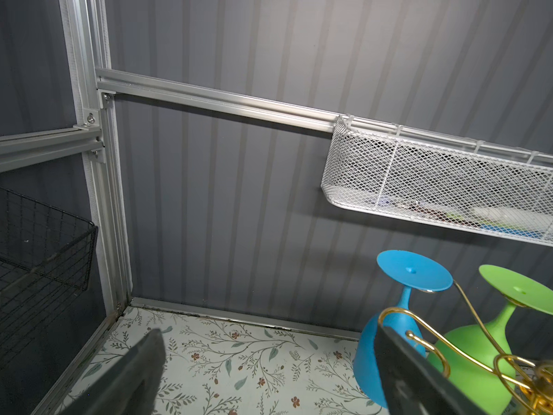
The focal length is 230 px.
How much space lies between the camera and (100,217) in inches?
18.50

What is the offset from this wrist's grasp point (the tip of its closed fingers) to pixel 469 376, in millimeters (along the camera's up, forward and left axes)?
(-133, 183, -228)

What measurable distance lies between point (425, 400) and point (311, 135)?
41.5cm

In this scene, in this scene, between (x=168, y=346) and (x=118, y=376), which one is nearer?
(x=118, y=376)

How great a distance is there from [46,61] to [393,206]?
55.0 centimetres

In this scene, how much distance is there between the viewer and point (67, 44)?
1.158 ft

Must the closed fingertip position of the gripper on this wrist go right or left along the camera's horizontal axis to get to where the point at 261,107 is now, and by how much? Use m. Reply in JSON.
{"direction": "left", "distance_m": 0.024}

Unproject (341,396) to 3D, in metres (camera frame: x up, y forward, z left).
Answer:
(-0.346, 0.458, -0.127)

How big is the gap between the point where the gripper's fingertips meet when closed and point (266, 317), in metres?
0.55

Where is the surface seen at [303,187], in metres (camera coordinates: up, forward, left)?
(0.037, 0.480, -0.055)

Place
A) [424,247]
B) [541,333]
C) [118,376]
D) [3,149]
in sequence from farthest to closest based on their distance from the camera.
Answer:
[541,333] > [424,247] > [3,149] > [118,376]

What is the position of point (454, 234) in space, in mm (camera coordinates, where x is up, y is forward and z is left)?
(-55, 518, -387)

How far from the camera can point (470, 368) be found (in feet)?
0.91

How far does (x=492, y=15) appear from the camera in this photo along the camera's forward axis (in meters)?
0.37

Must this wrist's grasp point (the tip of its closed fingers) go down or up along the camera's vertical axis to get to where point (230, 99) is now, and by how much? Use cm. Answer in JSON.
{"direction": "up", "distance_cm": 22.6}

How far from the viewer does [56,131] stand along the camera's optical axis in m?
0.35

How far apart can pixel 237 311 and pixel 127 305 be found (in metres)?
0.28

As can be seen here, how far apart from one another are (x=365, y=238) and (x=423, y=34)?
0.35 meters

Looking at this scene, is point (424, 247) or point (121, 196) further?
point (424, 247)

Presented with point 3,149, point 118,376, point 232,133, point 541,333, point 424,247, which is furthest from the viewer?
point 541,333

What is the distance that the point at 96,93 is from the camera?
1.292 ft

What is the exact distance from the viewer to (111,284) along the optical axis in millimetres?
539

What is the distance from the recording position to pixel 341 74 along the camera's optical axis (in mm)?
402

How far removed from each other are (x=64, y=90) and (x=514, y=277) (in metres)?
0.67

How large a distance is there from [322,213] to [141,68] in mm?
426

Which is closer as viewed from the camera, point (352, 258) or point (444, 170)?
point (444, 170)

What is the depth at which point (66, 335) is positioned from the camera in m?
0.44
